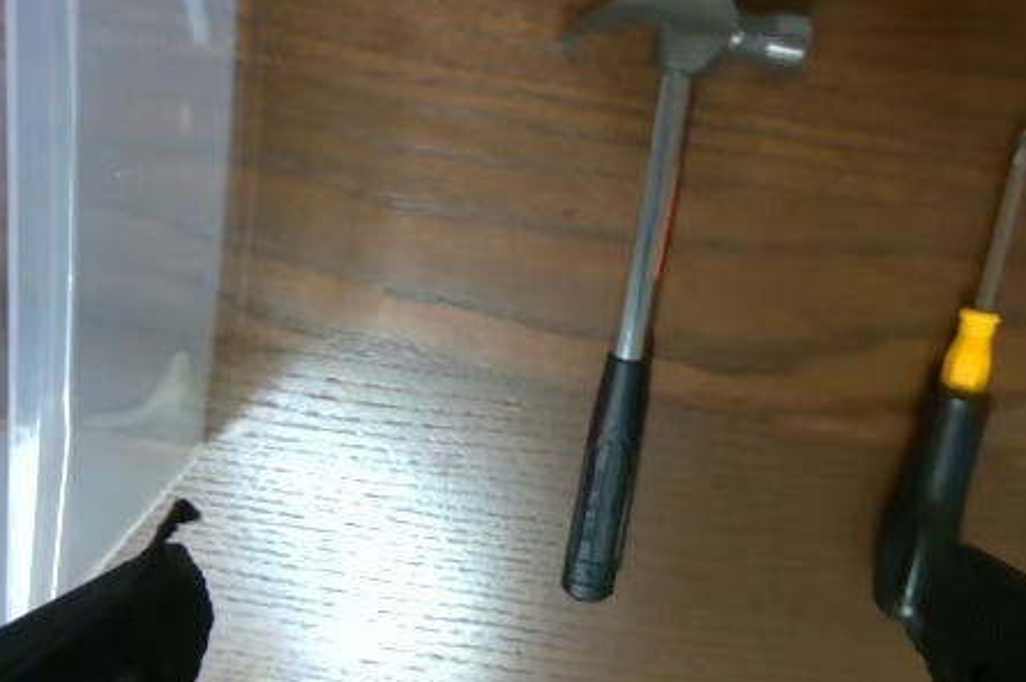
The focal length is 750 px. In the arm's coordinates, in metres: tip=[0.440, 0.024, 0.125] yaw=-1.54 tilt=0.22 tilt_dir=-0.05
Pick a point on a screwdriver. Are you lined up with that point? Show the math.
Screwdriver: at (918, 533)
Going straight down, the gripper lands at: (550, 354)
Error right in the picture ≈ 0.111 m
Error up in the picture ≈ -0.052 m
Picture right, in the arm's axes = (cos(yaw), sin(yaw)) = (cos(-1.54), sin(-1.54)) = (0.031, -1.000)
Picture up, in the arm's axes = (-sin(yaw), cos(yaw)) = (1.000, 0.031)
Move = error right × picture right + error up × picture up = 0.111 × (0.031, -1.000) + (-0.052) × (1.000, 0.031) = (-0.049, -0.113) m
New position = tip + move = (0.440, 0.024) + (-0.049, -0.113) = (0.391, -0.089) m
Length of the move = √((-0.049)² + (-0.113)²) = 0.123 m
Lined up (within 0.02 m)? 0.123 ≥ 0.02, so no
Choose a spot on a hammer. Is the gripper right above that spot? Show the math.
Hammer: at (708, 33)
Going straight down, the gripper lands at: (550, 354)
Error right in the picture ≈ 0.041 m
Error up in the picture ≈ 0.089 m
Picture right, in the arm's axes = (cos(yaw), sin(yaw)) = (cos(-1.54), sin(-1.54)) = (0.031, -1.000)
Picture up, in the arm's axes = (-sin(yaw), cos(yaw)) = (1.000, 0.031)
Move = error right × picture right + error up × picture up = 0.041 × (0.031, -1.000) + 0.089 × (1.000, 0.031) = (0.090, -0.038) m
New position = tip + move = (0.440, 0.024) + (0.090, -0.038) = (0.530, -0.014) m
Length of the move = √(0.090² + (-0.038)²) = 0.098 m
Lined up (within 0.02 m)? 0.098 ≥ 0.02, so no
